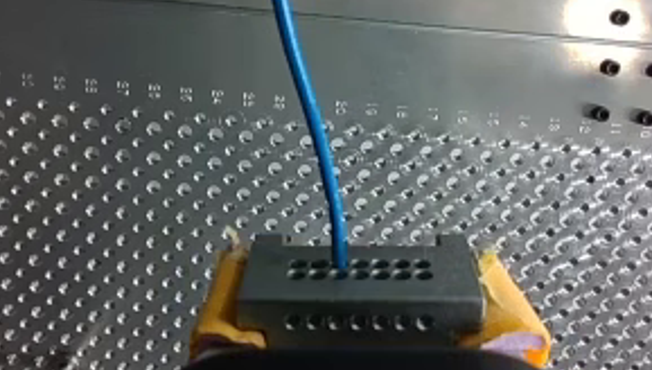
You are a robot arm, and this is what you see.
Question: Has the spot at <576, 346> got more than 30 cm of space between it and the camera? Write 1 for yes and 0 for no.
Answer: 1

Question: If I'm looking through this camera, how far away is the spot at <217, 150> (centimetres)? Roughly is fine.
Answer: 45 cm

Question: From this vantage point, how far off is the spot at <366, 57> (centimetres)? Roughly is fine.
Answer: 43 cm

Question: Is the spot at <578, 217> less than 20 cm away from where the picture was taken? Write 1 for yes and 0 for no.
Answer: 0

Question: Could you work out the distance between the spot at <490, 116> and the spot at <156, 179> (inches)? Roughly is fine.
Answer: 9 in

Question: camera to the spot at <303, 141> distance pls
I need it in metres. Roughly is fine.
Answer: 0.45 m

